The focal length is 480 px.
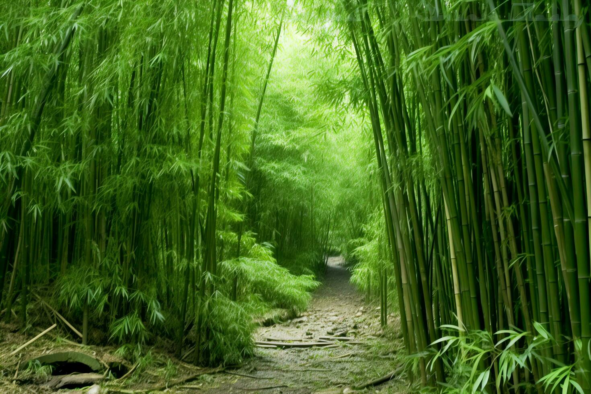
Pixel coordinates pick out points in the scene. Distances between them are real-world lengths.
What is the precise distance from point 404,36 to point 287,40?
18.3 feet

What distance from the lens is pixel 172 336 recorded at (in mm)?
3520

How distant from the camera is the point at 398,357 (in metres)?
3.46

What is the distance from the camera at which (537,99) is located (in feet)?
5.14

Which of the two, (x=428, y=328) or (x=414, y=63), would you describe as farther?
(x=428, y=328)

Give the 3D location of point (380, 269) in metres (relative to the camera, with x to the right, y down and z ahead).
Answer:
(0.87, 0.74, 4.92)

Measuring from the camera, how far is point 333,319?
6.49m

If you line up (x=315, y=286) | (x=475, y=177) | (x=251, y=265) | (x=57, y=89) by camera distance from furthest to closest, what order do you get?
1. (x=315, y=286)
2. (x=251, y=265)
3. (x=57, y=89)
4. (x=475, y=177)

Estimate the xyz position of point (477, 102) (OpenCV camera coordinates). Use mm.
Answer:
(549, -285, 1439)

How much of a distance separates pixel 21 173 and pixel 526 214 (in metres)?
2.71

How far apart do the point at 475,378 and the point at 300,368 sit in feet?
6.96

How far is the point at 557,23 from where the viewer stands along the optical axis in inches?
53.6

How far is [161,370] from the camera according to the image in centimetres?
310

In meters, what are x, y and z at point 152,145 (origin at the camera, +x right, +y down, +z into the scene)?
(-0.92, -0.33, 3.08)

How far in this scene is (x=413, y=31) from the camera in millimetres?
2006

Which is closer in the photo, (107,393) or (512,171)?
(512,171)

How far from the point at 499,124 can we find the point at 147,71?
2258 millimetres

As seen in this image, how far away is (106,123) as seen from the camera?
10.5 feet

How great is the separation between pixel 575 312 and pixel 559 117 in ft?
1.83

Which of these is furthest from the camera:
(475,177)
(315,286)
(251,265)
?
(315,286)

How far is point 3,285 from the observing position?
285cm

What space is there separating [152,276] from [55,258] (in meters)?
0.72

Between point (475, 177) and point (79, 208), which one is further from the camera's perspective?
point (79, 208)
